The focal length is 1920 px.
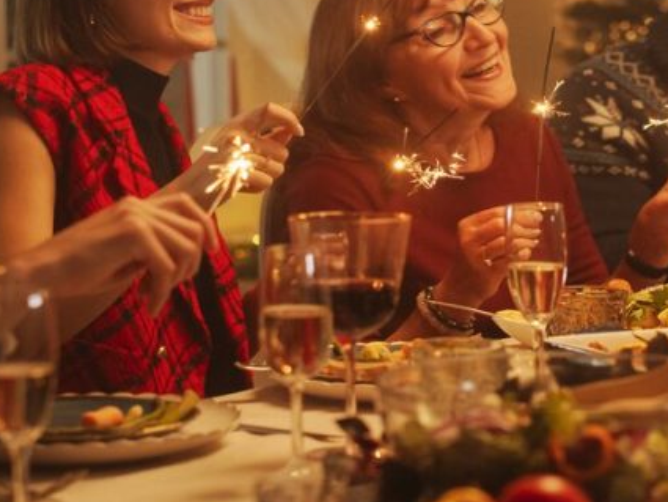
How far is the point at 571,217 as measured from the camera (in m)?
3.53

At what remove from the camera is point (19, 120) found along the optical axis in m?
2.69

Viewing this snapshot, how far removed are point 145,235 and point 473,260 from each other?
2.74 ft

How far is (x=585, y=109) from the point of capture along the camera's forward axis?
13.9 ft

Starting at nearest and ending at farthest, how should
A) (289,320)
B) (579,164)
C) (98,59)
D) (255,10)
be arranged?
(289,320) < (98,59) < (579,164) < (255,10)

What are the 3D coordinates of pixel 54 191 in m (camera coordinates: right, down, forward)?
(-0.39, -0.08, 2.73)

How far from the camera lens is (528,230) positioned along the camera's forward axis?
215cm

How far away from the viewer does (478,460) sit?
55.4 inches

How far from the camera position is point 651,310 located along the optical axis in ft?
8.91

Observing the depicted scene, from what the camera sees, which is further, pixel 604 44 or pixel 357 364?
pixel 604 44

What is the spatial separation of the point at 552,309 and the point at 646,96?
87.1 inches

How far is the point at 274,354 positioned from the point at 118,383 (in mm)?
992

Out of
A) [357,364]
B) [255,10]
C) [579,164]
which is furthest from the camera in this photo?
[255,10]

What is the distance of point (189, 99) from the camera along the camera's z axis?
5734 millimetres

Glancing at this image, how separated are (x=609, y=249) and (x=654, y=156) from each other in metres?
0.26

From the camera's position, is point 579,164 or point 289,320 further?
point 579,164

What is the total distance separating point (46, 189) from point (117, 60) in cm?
35

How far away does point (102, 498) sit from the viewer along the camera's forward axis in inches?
70.6

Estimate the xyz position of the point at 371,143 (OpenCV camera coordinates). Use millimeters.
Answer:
(62, -177, 3170)

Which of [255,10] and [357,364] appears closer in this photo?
[357,364]

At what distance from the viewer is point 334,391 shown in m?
2.24

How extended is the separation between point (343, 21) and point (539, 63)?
11.9 ft

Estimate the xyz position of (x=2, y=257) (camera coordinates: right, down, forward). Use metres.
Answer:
(-0.43, 0.01, 2.55)
